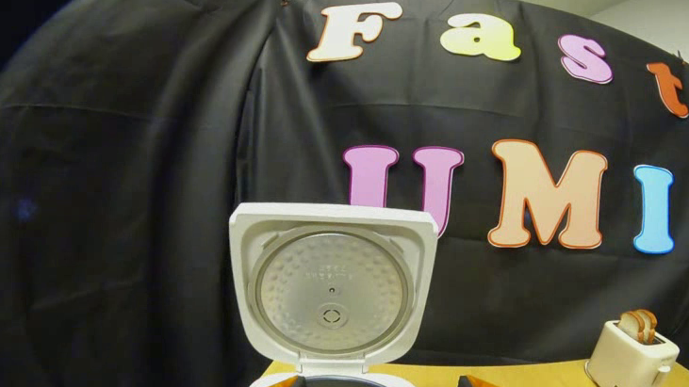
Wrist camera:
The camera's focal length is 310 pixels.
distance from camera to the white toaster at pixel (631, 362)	26.9 cm.
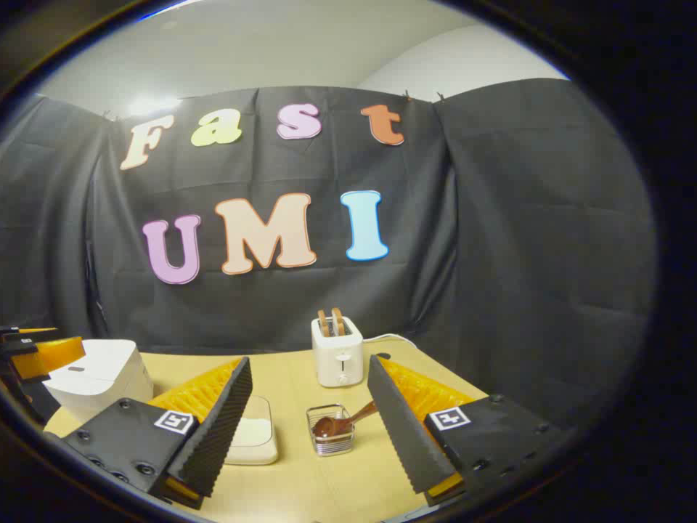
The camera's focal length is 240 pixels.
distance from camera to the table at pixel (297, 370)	65.1 cm.
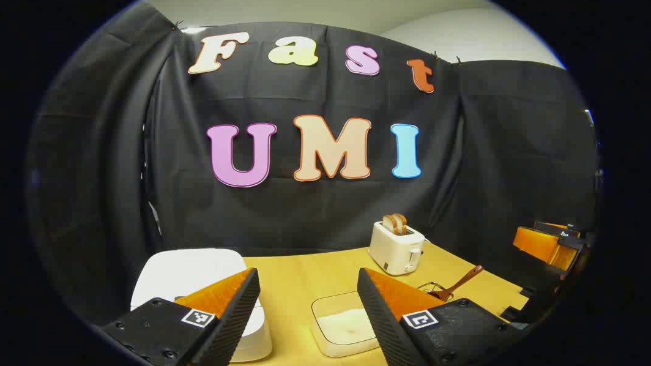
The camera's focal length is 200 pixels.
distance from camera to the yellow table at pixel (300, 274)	59.3 cm.
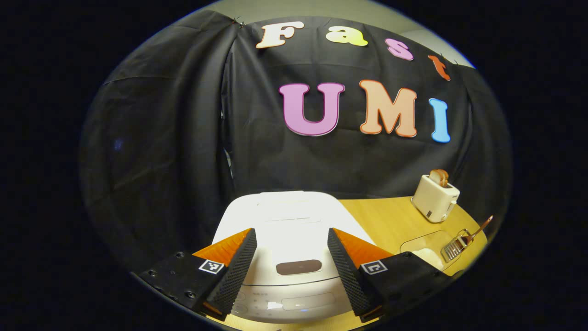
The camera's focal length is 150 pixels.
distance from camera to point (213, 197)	61.9 cm.
